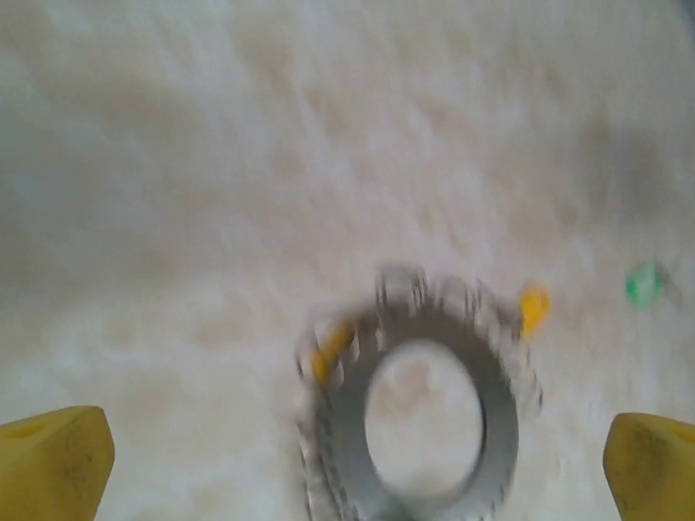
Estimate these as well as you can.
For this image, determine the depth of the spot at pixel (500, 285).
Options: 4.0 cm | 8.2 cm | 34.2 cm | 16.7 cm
34.2 cm
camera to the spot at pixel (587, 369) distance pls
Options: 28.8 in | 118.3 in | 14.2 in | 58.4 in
14.2 in
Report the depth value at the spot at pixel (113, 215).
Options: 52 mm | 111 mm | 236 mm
236 mm
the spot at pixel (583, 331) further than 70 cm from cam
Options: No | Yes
No
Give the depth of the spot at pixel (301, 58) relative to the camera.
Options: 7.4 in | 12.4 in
12.4 in
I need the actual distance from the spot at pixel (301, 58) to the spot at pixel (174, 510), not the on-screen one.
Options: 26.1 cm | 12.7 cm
26.1 cm
